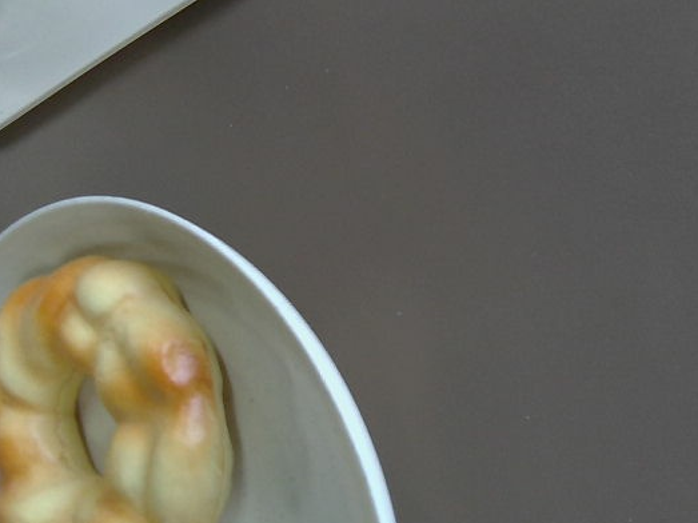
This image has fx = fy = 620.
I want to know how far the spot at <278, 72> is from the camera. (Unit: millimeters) 356 millimeters
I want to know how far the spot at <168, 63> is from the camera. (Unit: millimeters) 380 millimeters
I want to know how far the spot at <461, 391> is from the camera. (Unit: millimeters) 332 millimeters
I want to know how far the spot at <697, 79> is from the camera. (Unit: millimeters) 286 millimeters
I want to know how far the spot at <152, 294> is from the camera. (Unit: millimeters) 185 millimeters
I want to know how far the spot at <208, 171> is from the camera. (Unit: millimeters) 375 millimeters
